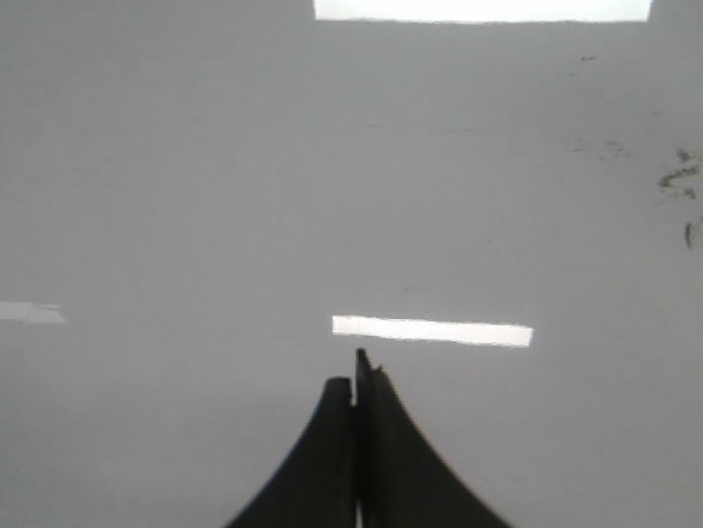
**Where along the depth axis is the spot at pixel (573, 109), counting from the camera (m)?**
Roughly 0.353 m from the viewpoint.

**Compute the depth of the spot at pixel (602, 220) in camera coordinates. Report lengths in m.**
0.343 m or so.

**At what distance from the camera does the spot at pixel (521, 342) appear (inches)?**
Roughly 13.2 in from the viewpoint.

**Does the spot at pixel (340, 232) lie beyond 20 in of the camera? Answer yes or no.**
no

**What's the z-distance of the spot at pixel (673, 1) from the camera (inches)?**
Close to 14.1 in.

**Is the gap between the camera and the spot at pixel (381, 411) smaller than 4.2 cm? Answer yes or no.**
no

